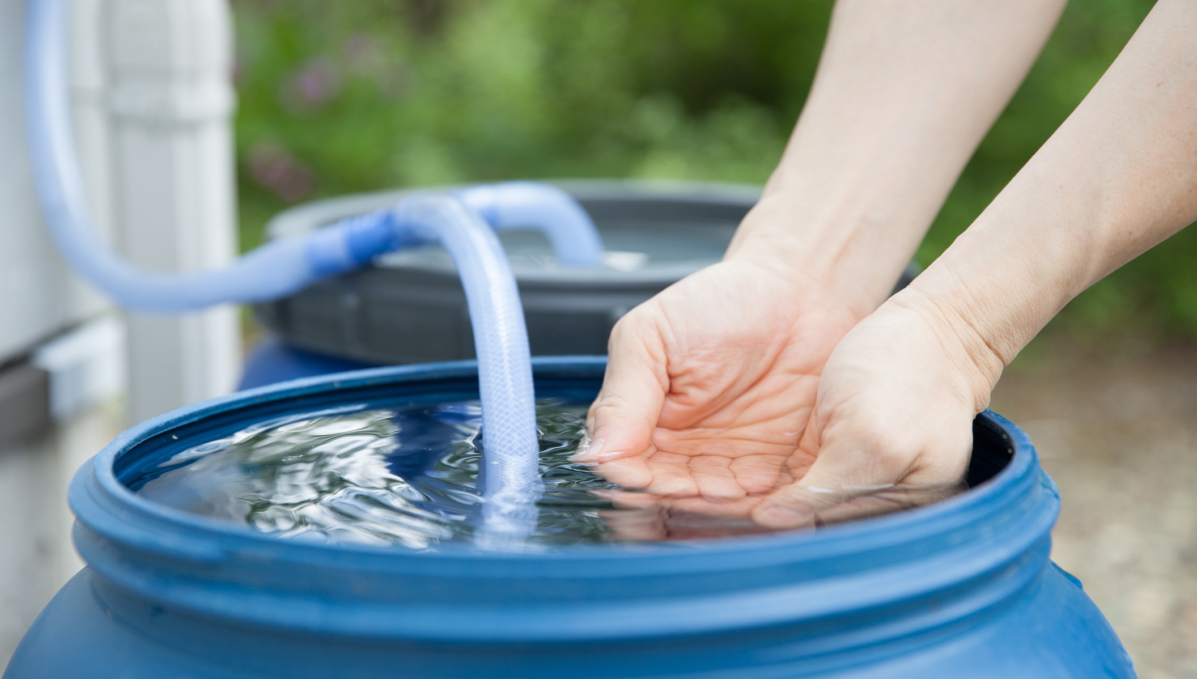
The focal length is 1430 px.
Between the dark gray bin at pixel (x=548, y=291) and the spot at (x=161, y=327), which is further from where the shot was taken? The spot at (x=161, y=327)
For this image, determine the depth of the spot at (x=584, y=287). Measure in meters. 0.975 m
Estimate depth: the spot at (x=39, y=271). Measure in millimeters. 1229 mm
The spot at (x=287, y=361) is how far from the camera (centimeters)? 109.5 cm
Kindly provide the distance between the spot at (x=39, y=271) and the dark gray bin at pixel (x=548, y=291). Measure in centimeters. 51.2 cm
